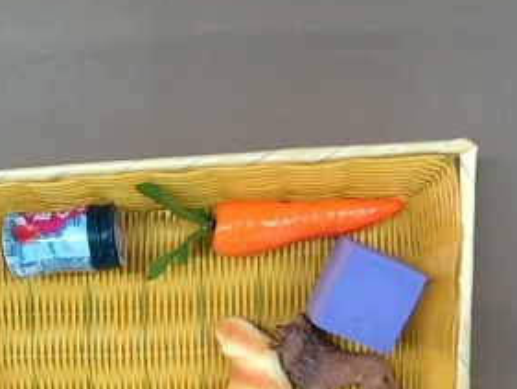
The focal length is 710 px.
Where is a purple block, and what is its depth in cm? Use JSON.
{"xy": [363, 299], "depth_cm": 49.4}
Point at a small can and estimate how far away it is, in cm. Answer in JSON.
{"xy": [68, 240], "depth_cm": 49.3}
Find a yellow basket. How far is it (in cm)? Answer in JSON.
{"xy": [65, 377], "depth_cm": 56.2}
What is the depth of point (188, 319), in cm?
55.6
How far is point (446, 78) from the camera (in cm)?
53.1
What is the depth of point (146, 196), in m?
0.500
